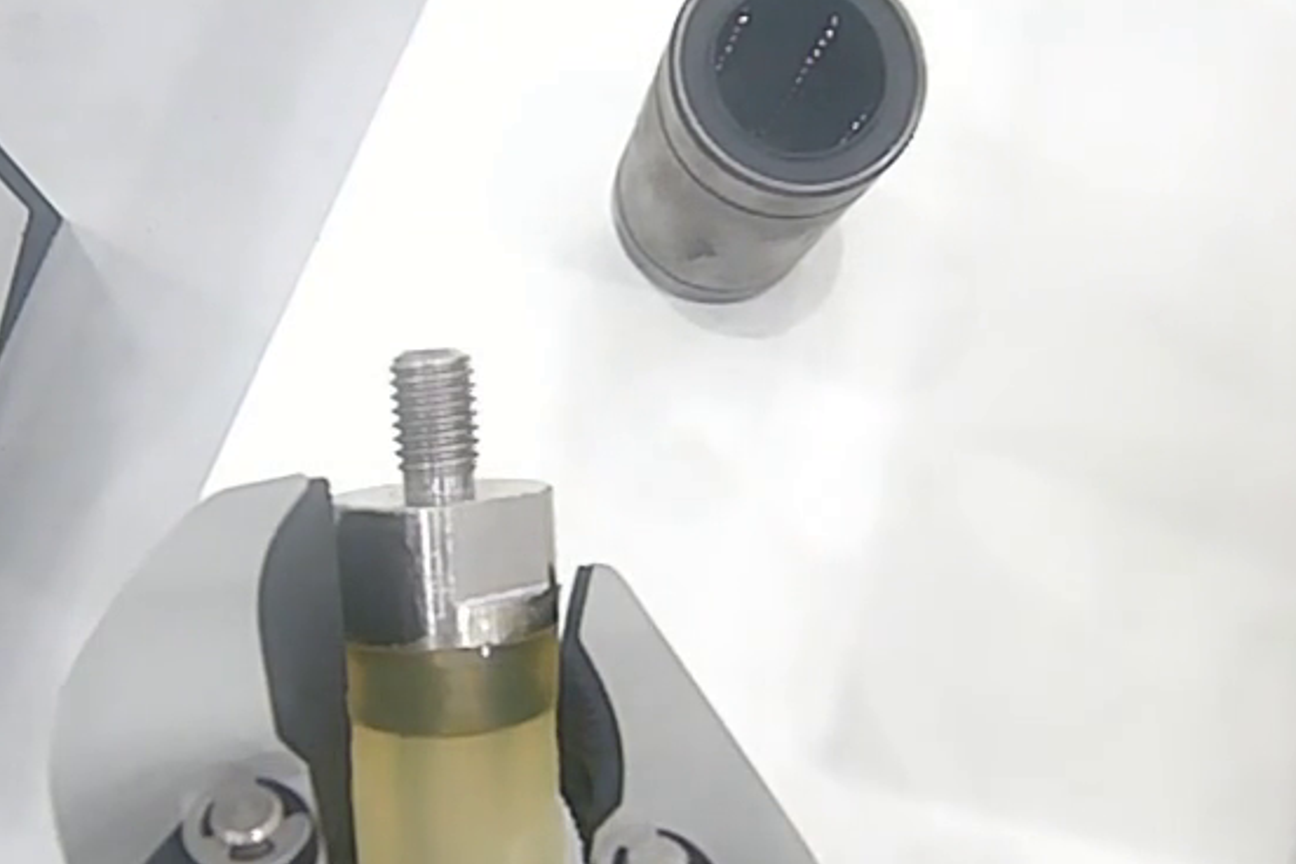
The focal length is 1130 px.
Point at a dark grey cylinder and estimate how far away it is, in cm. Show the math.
Position in the image: (783, 97)
Edge pixels: (670, 40), (847, 206)
Size in pixels = sqrt((847 - 670)^2 + (206 - 40)^2) = 243 px
Physical size: about 4.7 cm
Depth = focal length * physical size / size in pixels = 1130 * 4.7 / 243 = 21.9 cm
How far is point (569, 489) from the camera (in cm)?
28.0
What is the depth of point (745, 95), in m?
0.218
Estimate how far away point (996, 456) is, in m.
0.286
